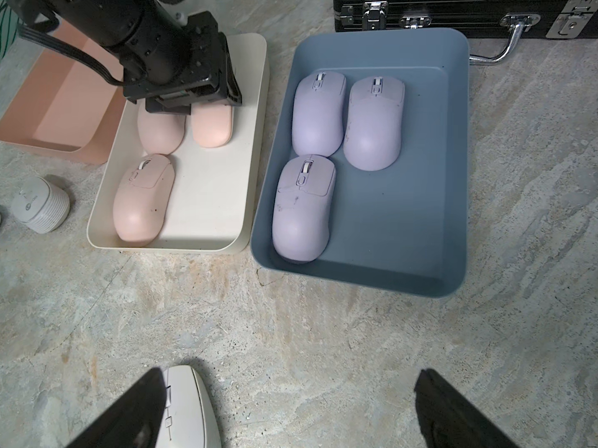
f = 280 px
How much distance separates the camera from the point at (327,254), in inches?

Maybe 11.6 in.

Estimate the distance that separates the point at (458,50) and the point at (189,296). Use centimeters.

The distance is about 38.3 cm.

